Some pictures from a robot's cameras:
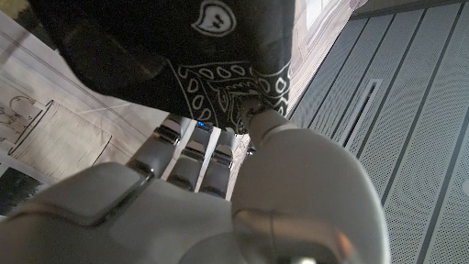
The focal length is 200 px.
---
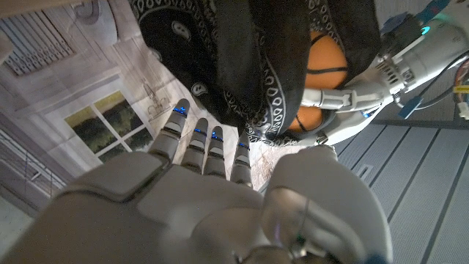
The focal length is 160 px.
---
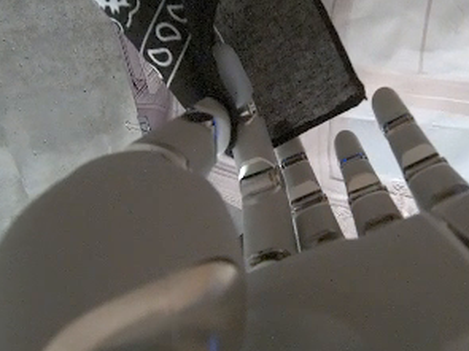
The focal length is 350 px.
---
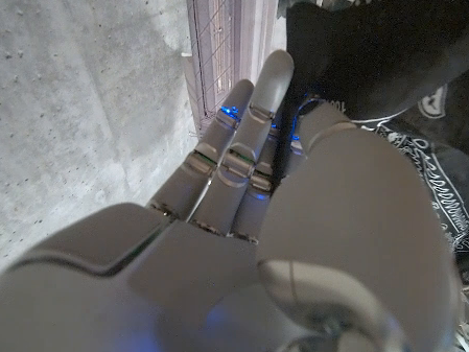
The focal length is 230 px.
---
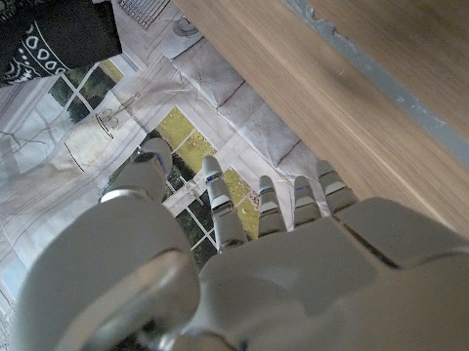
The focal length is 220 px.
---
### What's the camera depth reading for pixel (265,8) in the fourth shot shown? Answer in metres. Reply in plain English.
The distance from the camera to pixel (265,8) in the fourth shot shown is 0.49 meters.

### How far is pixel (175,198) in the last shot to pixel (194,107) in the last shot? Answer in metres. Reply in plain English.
The segment joining pixel (175,198) in the last shot and pixel (194,107) in the last shot has a length of 0.20 meters.

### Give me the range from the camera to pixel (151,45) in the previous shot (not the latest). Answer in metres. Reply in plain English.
Measured from the camera, pixel (151,45) in the previous shot (not the latest) is 0.66 meters away.

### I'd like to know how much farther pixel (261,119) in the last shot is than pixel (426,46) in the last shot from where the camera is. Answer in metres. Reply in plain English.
Pixel (261,119) in the last shot is farther from the camera than pixel (426,46) in the last shot by 0.34 meters.

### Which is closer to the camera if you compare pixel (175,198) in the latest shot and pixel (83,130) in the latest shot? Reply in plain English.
In the depth comparison of pixel (175,198) in the latest shot and pixel (83,130) in the latest shot, the closer one is pixel (175,198) in the latest shot.

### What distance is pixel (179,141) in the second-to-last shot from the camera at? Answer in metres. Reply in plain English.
Along the camera's viewing axis, pixel (179,141) in the second-to-last shot is 0.99 meters out.

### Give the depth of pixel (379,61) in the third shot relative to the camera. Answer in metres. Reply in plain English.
Measured from the camera, pixel (379,61) in the third shot is 0.33 meters away.

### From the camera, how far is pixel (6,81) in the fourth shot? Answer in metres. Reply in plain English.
As far as I can tell, pixel (6,81) in the fourth shot is 0.42 meters from the camera.

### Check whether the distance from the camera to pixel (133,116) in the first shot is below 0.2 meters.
No.

